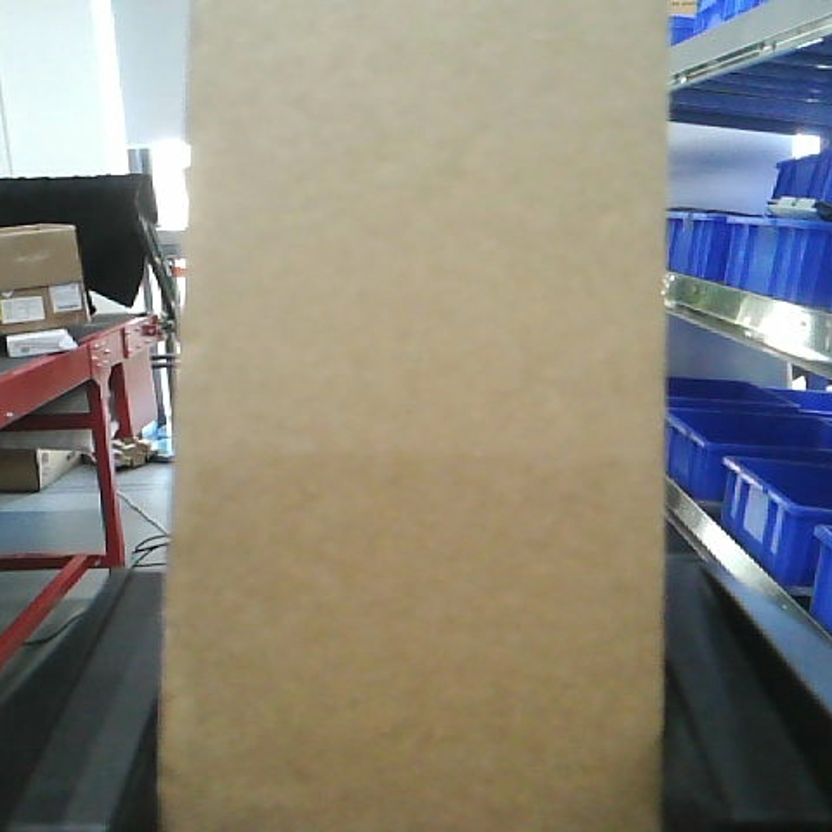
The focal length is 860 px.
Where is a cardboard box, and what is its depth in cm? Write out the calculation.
Pixel: (420, 435)
Edge pixels: (177, 414), (663, 417)
Apparent span = sqrt((663 - 177)^2 + (417 - 414)^2) = 486 px
Real span: about 4.4 cm
Distance = focal length * real span / apparent span = 860 * 4.4 / 486 = 7.8 cm
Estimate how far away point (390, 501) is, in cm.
7.9
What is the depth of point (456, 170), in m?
0.079
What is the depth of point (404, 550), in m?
0.079
